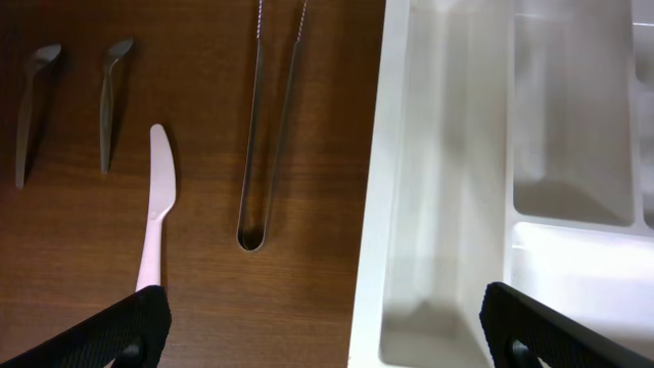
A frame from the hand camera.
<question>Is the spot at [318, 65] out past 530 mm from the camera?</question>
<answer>No</answer>
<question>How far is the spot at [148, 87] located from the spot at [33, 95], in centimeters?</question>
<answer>10.7</answer>
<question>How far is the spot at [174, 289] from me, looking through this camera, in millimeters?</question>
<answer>258</answer>
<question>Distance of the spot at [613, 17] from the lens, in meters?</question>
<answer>0.251</answer>
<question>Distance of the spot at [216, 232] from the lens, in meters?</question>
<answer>0.266</answer>
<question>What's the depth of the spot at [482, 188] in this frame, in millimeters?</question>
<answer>252</answer>
